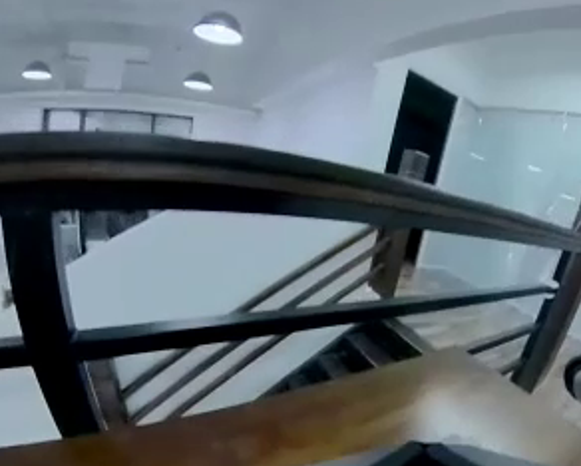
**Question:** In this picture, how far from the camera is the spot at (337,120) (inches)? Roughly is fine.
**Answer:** Around 147 inches

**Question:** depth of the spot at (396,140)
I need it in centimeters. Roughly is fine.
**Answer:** Around 351 centimeters

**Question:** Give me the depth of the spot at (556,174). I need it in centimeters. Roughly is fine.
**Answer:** Around 245 centimeters

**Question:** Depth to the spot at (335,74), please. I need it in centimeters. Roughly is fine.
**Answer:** Around 377 centimeters

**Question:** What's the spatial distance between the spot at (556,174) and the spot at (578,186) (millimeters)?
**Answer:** Around 308 millimeters

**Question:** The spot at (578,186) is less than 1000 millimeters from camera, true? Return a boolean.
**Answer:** False

